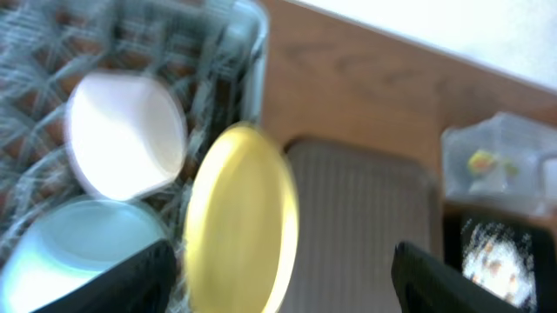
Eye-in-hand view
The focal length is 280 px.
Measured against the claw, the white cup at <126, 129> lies left.
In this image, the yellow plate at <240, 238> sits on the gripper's left.
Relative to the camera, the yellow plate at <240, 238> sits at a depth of 268 mm.
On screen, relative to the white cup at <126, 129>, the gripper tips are lower.
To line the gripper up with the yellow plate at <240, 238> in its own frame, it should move 38 mm left and 116 mm down.
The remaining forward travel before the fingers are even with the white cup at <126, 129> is 134 mm.
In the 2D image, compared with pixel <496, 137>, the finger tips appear lower.
